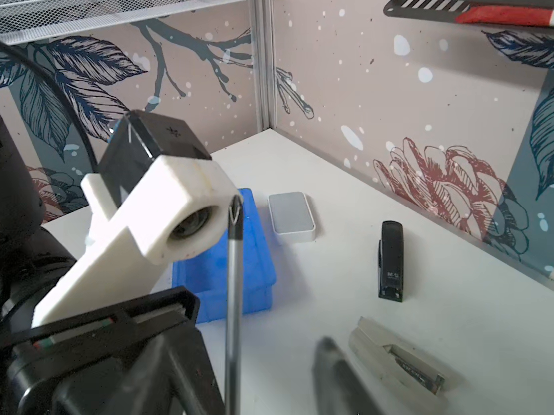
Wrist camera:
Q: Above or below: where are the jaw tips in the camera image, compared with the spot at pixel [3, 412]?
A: Above.
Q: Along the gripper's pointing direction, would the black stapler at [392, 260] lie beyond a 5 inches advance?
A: Yes.
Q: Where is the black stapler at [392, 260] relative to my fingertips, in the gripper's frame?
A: Right: 8 inches, then down: 9 inches, then forward: 12 inches.
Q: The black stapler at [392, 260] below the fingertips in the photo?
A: No.
